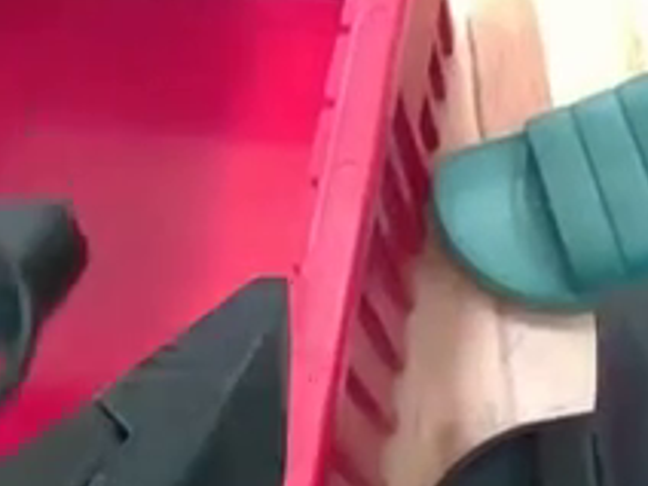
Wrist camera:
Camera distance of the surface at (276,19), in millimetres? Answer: 612 mm, roughly.
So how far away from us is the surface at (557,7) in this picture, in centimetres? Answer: The surface at (557,7) sits about 58.3 cm away.
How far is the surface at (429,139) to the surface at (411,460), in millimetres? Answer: I'd say 167 mm.
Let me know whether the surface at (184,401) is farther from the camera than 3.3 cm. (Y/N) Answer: Y.
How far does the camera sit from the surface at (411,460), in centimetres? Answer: It's about 49.1 cm away.
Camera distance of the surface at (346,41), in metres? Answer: Around 0.353 m.
